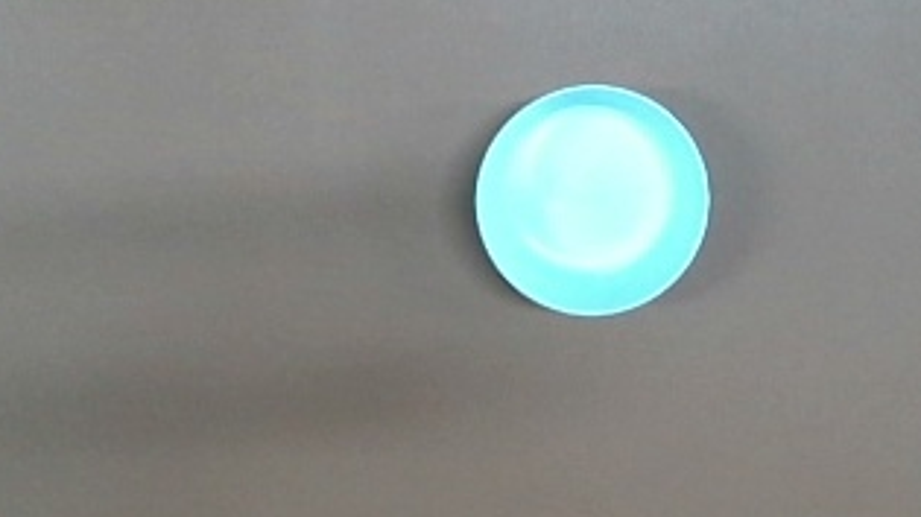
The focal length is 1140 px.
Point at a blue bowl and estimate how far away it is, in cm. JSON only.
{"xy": [594, 179], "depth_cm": 61.3}
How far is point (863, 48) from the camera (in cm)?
60.8
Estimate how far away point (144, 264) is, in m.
0.64
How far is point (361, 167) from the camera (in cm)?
62.4
